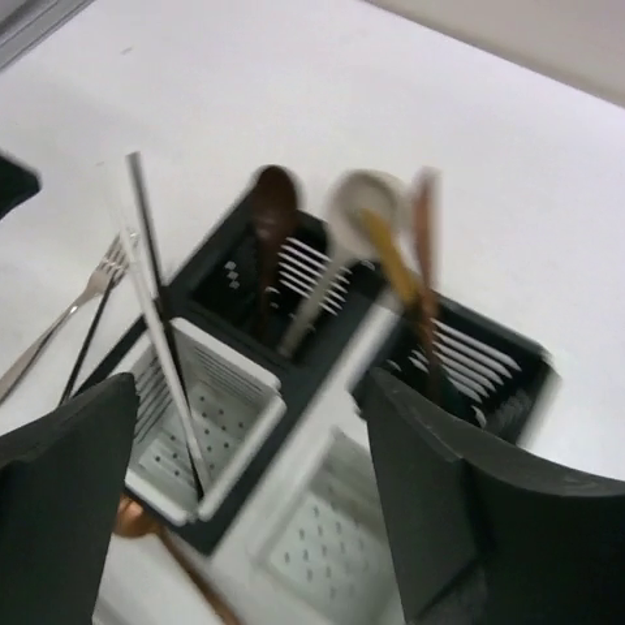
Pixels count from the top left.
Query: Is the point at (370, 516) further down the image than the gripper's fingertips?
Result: Yes
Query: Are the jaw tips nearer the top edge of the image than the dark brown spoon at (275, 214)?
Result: No
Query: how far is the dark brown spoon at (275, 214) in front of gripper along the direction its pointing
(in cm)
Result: 15.4 cm
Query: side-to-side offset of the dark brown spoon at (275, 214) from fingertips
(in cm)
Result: Right 1.0 cm
